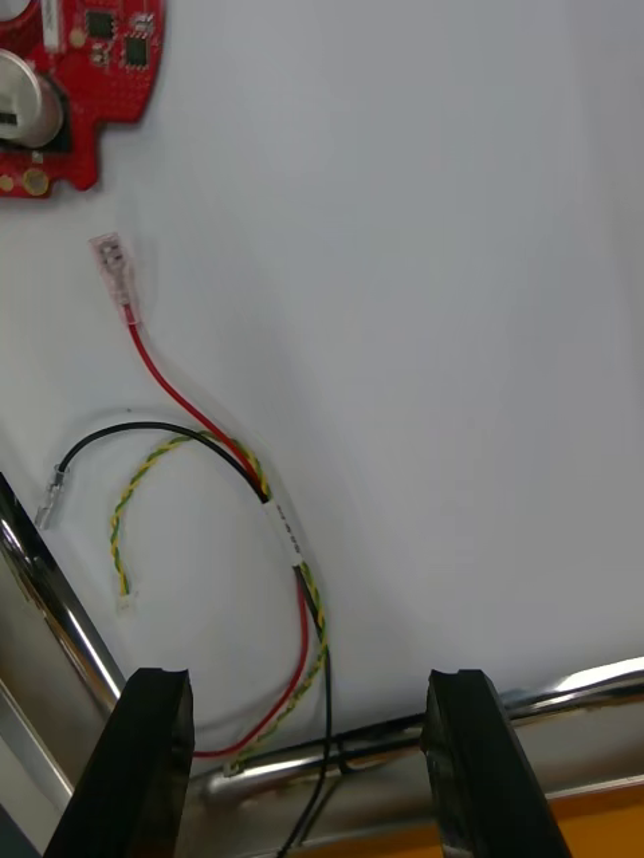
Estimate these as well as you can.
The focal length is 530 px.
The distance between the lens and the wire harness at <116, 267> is 5.5 inches.
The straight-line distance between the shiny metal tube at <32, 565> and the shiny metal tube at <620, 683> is 7.8 inches.
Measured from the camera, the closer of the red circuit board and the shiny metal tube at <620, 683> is the red circuit board.
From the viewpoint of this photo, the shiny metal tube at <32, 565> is 6.7 inches away.
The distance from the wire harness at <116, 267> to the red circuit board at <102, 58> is 1.9 inches.
